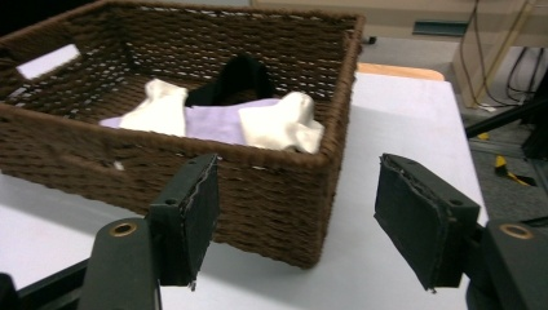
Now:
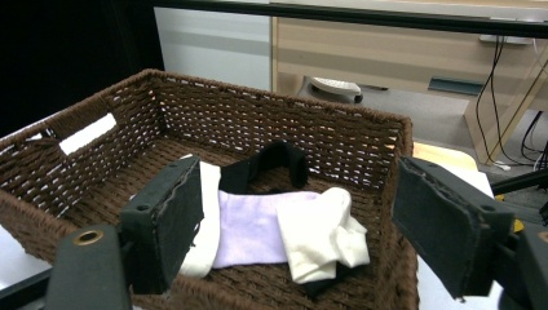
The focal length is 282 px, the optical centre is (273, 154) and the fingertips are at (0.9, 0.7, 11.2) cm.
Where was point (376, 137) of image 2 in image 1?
[335, 41]
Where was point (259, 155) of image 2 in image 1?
[222, 71]
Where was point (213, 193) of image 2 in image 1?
[179, 109]
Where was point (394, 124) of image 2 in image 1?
[349, 22]
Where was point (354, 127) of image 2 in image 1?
[312, 32]
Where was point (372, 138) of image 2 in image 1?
[331, 43]
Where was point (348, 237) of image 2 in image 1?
[307, 132]
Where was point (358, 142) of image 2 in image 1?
[318, 49]
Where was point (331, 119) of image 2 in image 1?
[290, 27]
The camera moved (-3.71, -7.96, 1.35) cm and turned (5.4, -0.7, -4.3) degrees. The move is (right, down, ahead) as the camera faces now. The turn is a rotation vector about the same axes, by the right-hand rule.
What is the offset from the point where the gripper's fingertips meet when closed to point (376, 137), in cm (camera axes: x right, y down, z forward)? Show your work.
Match in image 1: (335, 41)
Lens distortion: small
Without the rotation = (335, 41) rotated by (-5.4, 0.7, 4.3) degrees = (344, 75)
Disparity in y = 75 - 137 = -62 px
Pixels from centre = 75 - 154 = -79 px
Depth = (focal length * move down - pixels from centre * move ahead) / disparity = (282 * (-7.96) - (-79) * 1.35) / (-62) = (-2244.72 - (-106.65)) / (-62) = -2138.07 / (-62) = 34.5 cm
Right of the camera = (x - centre x) * depth / focal length = (376 - 273) * 34.5 / 282 = 12.6 cm
Down from the camera = (y - centre y) * depth / focal length = (137 - 154) * 34.5 / 282 = -2.1 cm
From the fingertips = (right, down, depth) - fingertips = (12.6, -2.1, 34.5) - (0.9, 0.7, 11.2) = (11.7, -2.8, 23.3) cm
Is that point where the fingertips would close? no
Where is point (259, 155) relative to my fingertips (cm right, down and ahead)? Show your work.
Match in image 1: (222, 71)
Lens distortion: small
Without the rotation = (222, 71) rotated by (-5.4, 0.7, 4.3) degrees = (232, 96)
Disparity in y = 96 - 155 = -59 px
Pixels from centre = 96 - 154 = -58 px
Depth = (focal length * move down - pixels from centre * move ahead) / disparity = (282 * (-7.96) - (-58) * 1.35) / (-59) = (-2244.72 - (-78.3)) / (-59) = -2166.42 / (-59) = 36.7 cm
Right of the camera = (x - centre x) * depth / focal length = (259 - 273) * 36.7 / 282 = -1.8 cm
Down from the camera = (y - centre y) * depth / focal length = (155 - 154) * 36.7 / 282 = 0.1 cm
From the fingertips = (right, down, depth) - fingertips = (-1.8, 0.1, 36.7) - (0.9, 0.7, 11.2) = (-2.7, -0.6, 25.5) cm
Is that point where the fingertips would close? no
